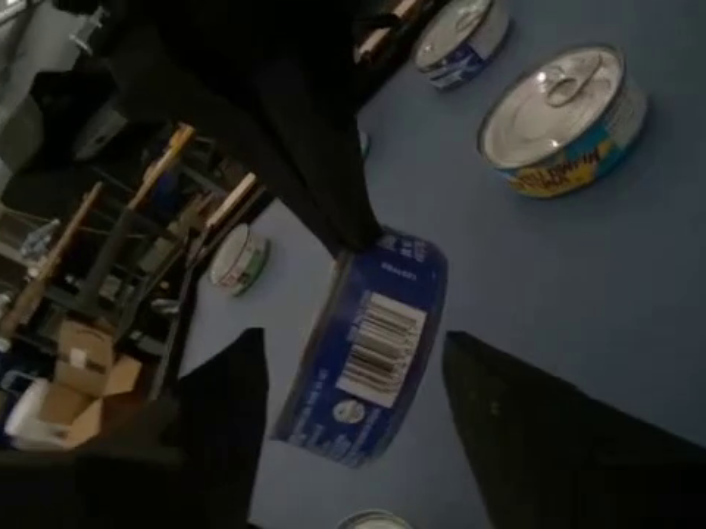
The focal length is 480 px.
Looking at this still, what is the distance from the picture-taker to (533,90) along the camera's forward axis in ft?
0.934

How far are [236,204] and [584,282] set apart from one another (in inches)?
22.83

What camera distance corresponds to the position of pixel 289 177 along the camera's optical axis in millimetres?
138

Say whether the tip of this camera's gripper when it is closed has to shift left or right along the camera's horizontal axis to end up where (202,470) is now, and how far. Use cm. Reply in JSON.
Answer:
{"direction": "left", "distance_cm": 2.2}

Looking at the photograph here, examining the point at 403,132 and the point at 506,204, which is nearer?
the point at 506,204

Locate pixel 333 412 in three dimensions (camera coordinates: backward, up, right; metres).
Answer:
(-0.138, -0.043, -0.006)

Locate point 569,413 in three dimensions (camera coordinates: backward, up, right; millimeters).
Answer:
(-70, -21, 31)

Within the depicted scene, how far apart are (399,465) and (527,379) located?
0.651 ft

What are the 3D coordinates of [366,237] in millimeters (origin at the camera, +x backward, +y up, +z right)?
(-144, 8, 4)

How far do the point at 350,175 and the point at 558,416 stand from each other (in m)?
0.091

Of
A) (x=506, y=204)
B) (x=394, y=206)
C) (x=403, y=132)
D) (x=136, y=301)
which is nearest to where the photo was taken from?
(x=506, y=204)

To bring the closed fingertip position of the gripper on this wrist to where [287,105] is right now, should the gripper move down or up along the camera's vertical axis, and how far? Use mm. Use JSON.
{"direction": "up", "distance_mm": 63}

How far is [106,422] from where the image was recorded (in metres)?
2.933

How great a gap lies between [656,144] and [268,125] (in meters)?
0.205

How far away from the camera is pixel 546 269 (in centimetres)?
25.4

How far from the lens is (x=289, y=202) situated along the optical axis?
0.463 feet

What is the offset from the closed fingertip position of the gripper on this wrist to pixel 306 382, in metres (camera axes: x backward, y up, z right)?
(-0.026, -0.014, -0.017)

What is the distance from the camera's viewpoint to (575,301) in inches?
9.10

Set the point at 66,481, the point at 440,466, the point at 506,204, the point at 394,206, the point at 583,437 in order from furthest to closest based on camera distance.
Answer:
the point at 394,206, the point at 506,204, the point at 440,466, the point at 583,437, the point at 66,481

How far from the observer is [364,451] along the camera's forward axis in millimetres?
144

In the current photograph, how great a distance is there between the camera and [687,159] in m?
0.226

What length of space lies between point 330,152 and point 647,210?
0.172 meters

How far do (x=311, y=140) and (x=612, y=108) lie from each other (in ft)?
0.590

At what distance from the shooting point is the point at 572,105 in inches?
10.02

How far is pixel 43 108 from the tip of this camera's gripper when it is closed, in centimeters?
12.4

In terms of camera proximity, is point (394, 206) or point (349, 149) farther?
point (394, 206)
